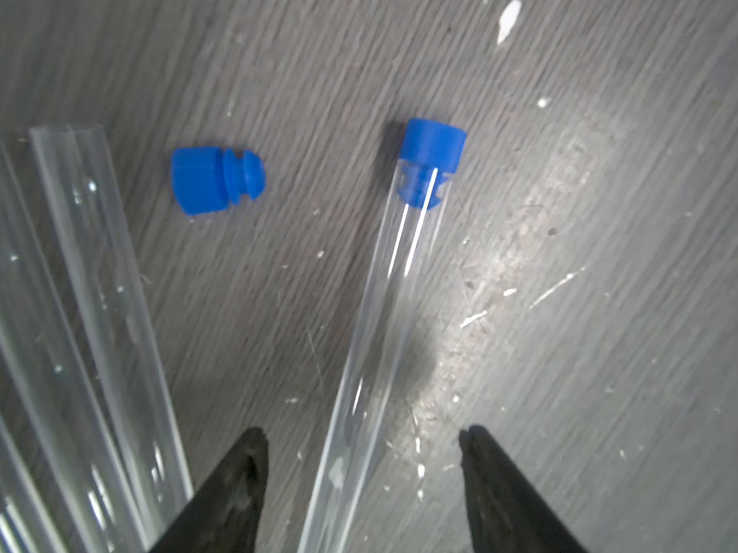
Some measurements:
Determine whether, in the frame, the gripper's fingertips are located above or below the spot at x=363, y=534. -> In the frame, the gripper's fingertips are above the spot at x=363, y=534.
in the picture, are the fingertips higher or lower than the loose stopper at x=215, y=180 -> In the picture, the fingertips appear lower than the loose stopper at x=215, y=180.
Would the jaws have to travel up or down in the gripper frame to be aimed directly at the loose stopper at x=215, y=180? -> Go up.
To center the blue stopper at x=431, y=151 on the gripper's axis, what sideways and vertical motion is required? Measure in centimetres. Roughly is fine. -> The gripper should go 2 centimetres to the right and 7 centimetres up.
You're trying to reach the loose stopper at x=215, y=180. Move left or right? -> Left for the loose stopper at x=215, y=180.
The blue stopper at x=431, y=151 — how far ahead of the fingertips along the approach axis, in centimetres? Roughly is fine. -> 3 centimetres from the fingertips.
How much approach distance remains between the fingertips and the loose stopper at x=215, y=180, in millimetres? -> Around 24 millimetres forward.
